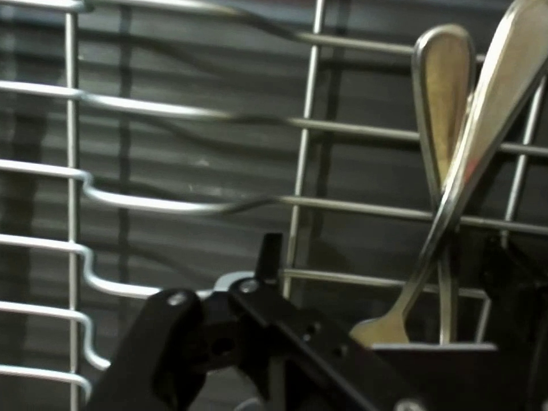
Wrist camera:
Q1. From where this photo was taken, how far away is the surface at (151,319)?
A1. roughly 10.4 centimeters

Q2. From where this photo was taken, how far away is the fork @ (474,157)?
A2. roughly 15.5 centimeters

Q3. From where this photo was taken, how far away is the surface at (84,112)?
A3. roughly 19.2 centimeters

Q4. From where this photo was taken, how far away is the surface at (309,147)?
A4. roughly 18.4 centimeters

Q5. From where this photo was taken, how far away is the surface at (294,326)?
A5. roughly 9.3 centimeters

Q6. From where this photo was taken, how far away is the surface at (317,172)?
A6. roughly 18.6 centimeters

